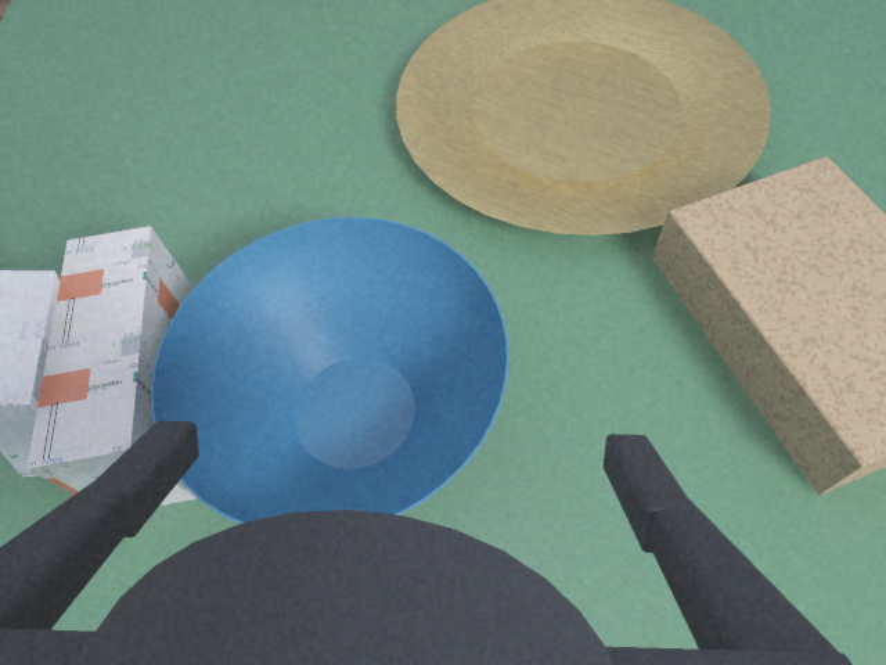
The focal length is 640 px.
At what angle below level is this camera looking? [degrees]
59 degrees

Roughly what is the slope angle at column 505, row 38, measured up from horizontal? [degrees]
18 degrees

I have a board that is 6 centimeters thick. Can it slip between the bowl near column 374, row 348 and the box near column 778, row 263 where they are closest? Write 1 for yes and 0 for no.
1

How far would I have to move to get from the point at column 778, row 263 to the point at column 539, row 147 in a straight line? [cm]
16 centimeters

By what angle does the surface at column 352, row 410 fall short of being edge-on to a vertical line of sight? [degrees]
90 degrees

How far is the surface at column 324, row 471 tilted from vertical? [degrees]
46 degrees

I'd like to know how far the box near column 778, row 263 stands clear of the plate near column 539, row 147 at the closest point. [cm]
1 centimeter

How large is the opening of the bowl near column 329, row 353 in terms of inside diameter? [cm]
15 centimeters

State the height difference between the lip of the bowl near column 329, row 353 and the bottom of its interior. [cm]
6 centimeters

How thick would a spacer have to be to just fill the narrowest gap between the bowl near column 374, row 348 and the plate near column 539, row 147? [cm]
7 centimeters

